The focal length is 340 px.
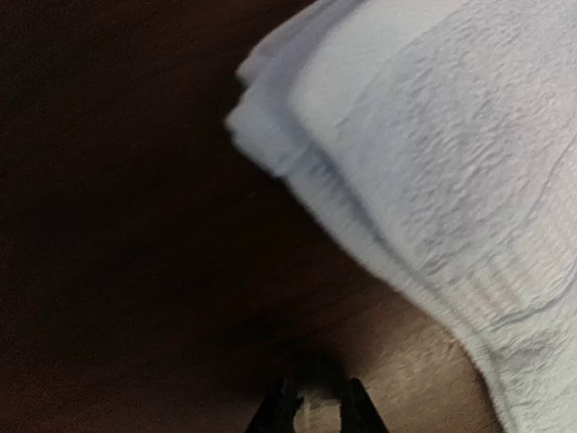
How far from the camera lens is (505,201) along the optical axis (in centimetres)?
8.6

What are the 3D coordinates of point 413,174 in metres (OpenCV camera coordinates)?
(0.032, -0.011, 0.085)

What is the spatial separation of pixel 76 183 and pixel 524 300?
13.9 centimetres

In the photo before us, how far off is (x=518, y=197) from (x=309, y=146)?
0.06 m

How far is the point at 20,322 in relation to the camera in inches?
3.63

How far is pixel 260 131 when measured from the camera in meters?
0.08

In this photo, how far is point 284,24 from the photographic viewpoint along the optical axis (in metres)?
0.08

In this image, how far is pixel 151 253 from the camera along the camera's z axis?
0.291 ft

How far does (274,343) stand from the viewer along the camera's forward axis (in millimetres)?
92

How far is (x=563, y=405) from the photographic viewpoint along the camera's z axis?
92 mm

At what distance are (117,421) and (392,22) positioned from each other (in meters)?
0.15

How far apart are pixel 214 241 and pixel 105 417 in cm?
8.0

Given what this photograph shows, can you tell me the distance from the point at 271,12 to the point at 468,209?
0.248 ft

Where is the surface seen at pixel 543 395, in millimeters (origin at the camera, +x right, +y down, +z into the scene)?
(94, 68, 91)

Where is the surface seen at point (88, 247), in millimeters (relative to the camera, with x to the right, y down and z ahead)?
(-58, 9, 89)

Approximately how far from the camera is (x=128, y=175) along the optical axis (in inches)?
3.38

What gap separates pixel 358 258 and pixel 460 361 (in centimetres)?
5.1

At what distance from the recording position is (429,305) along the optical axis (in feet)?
0.30
